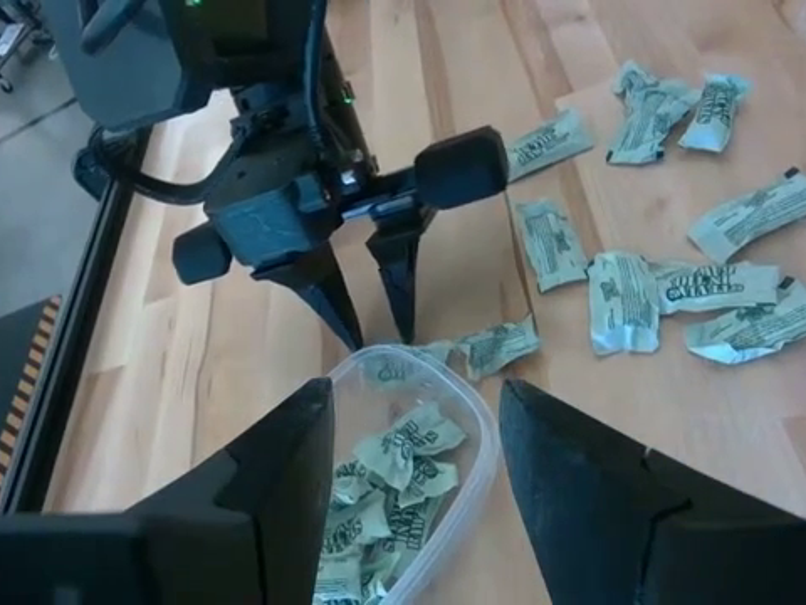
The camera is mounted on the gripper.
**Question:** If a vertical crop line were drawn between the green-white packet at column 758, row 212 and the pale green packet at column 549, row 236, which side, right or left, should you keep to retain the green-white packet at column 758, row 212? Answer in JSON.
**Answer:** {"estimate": "right"}

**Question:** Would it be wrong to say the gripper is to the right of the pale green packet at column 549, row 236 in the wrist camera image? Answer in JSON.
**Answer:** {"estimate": "yes"}

